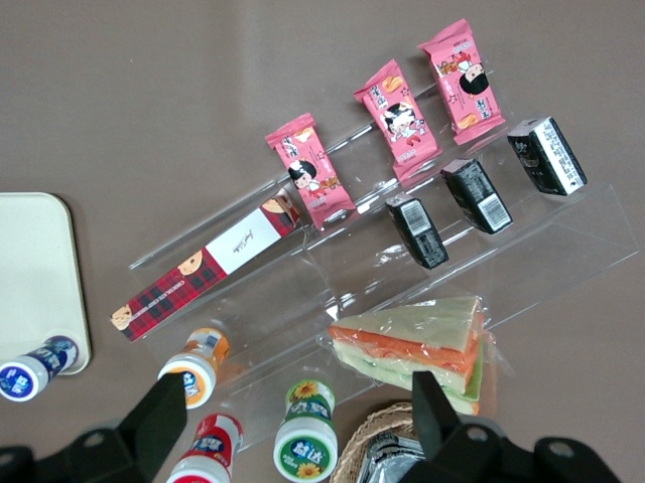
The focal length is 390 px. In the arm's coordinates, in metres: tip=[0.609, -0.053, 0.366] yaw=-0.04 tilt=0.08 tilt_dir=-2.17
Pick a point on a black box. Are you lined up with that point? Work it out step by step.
Black box: pixel (469, 183)
Going straight down, the gripper lands at: (332, 227)
Offset right in the image ≈ 0.135 m
Offset up in the image ≈ 0.062 m
Image right, in the arm's axes = (cos(yaw), sin(yaw)) = (cos(-0.04), sin(-0.04)) = (0.999, -0.040)
Image up, in the arm's axes = (-sin(yaw), cos(yaw)) = (0.040, 0.999)
Move = offset right × image right + offset up × image up = 0.135 × (0.999, -0.040) + 0.062 × (0.040, 0.999) = (0.137, 0.057) m
Goal = tip + move = (0.609, -0.053) + (0.137, 0.057) = (0.746, 0.004) m
Distance to move = √(0.137² + 0.057²) = 0.148 m
Lined up (within 0.02 m)? 0.148 ≥ 0.02, so no
